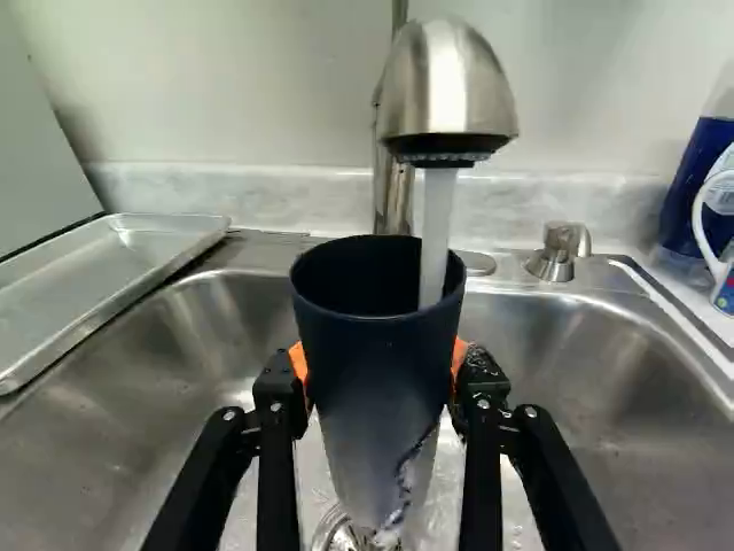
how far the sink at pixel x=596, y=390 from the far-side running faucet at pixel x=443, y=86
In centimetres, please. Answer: Approximately 35.1 centimetres
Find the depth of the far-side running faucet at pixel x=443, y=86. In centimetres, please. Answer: Approximately 9.1 centimetres
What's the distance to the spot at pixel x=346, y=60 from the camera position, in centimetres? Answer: Approximately 33.5 centimetres
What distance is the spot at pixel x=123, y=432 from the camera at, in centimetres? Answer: Approximately 27.3 centimetres
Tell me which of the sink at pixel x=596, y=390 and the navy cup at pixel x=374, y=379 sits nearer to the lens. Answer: The navy cup
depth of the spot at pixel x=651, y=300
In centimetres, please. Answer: Approximately 28.5 centimetres
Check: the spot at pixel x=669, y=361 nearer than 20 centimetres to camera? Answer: No
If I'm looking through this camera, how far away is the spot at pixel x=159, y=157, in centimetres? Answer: Approximately 44.0 centimetres
